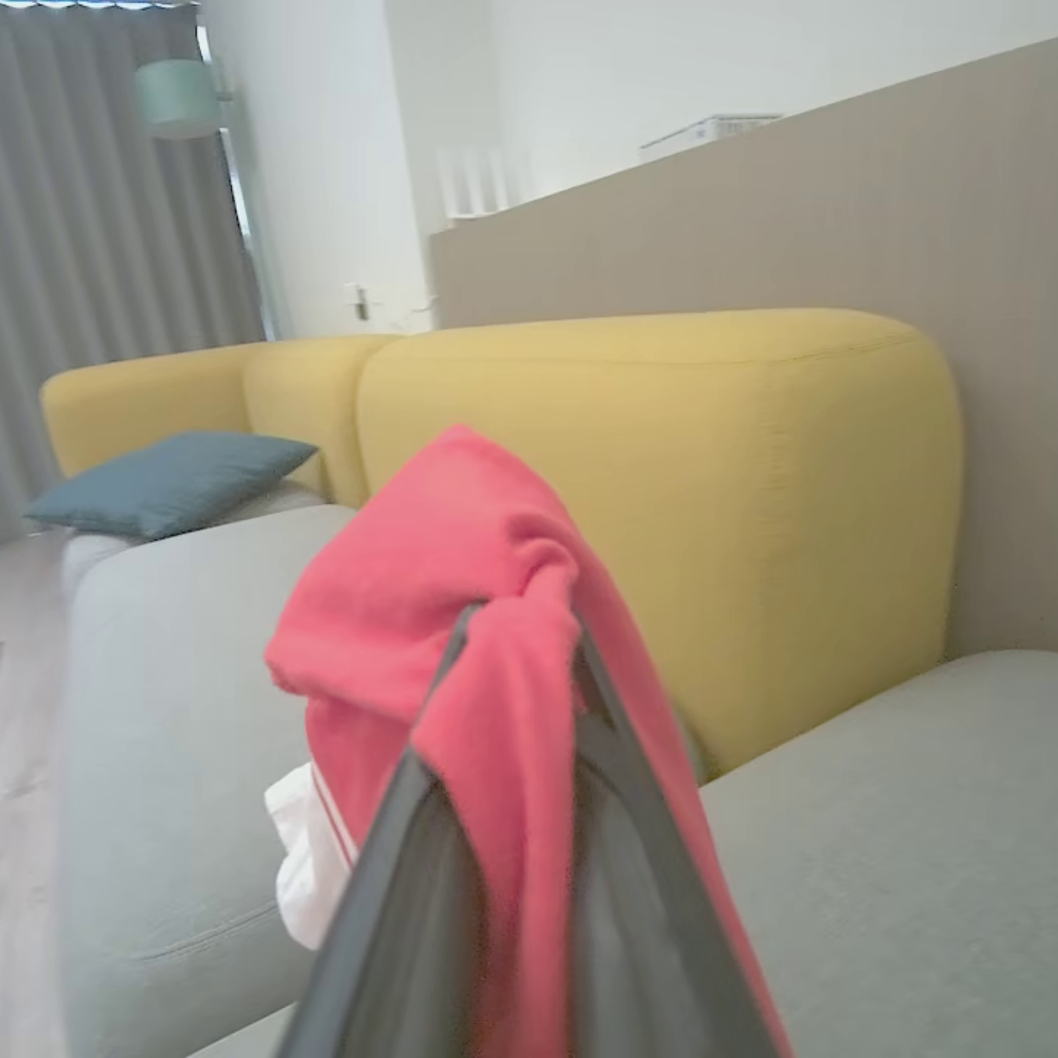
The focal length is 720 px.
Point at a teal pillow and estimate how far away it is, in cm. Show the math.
Pixel: (156, 494)
Edges: (70, 527), (292, 441)
Size in the image = √((292 - 70)² + (527 - 441)²) = 238 px
Actual size ≈ 50.9 cm
Depth = focal length · actual size / size in the image = 720 · 50.9 / 238 = 154.0 cm
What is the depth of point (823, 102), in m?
1.055
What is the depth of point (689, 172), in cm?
99.0
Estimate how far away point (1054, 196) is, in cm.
63.1
